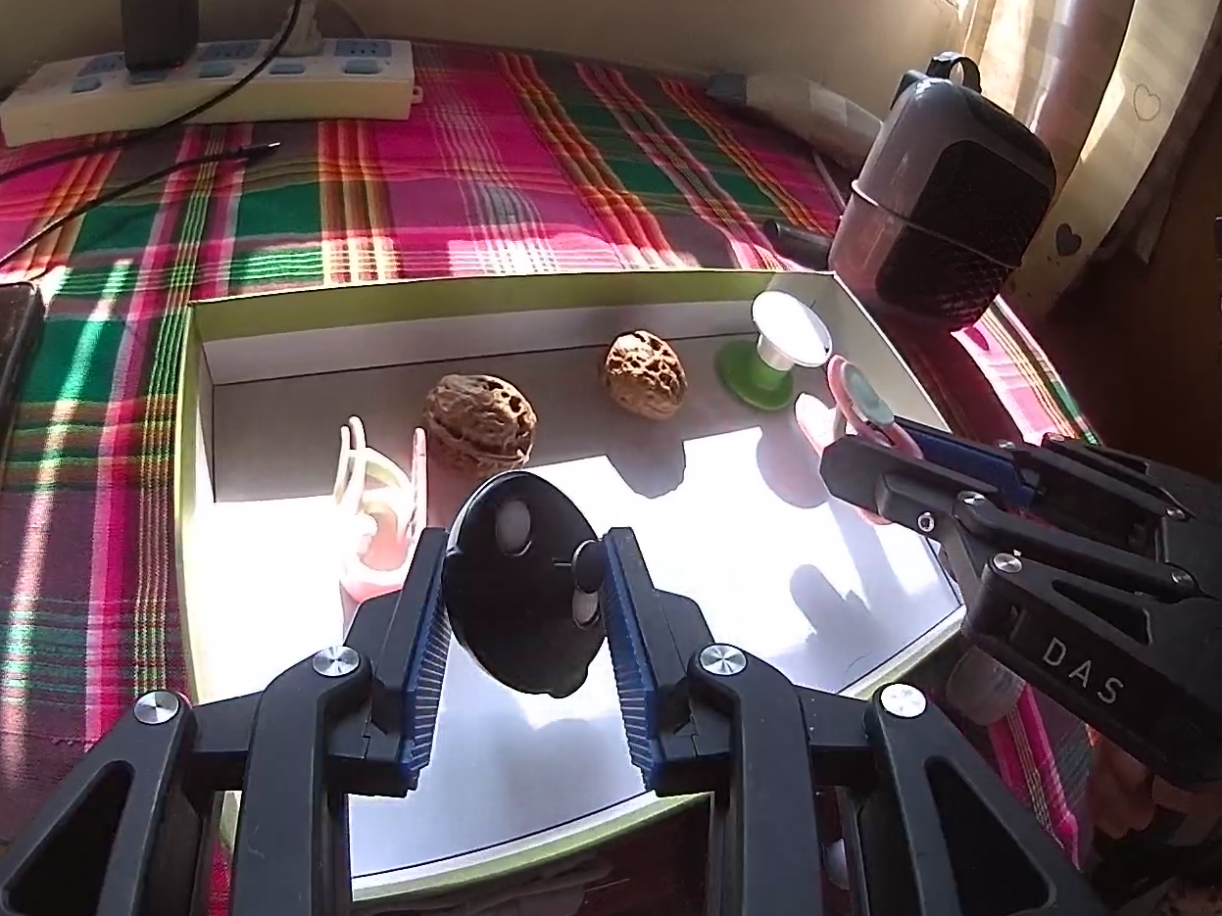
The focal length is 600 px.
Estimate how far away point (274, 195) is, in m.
0.240
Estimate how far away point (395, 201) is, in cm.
25.0
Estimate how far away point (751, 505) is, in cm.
18.7
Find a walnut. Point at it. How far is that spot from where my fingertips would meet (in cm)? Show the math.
Where the fingertips would meet: pixel (524, 548), depth ≈ 13.1 cm
Walnut: pixel (643, 373), depth ≈ 18.2 cm
Forward = object depth − fingertip depth = 18.2 − 13.1 = 5.1 cm
Right of the fingertips ≈ 3.6 cm
Down from the fingertips ≈ -4.0 cm
Straight-line distance = √(forward² + right² + down²) = √(5.1² + 3.6² + (-4.0)²) = 7.4 cm
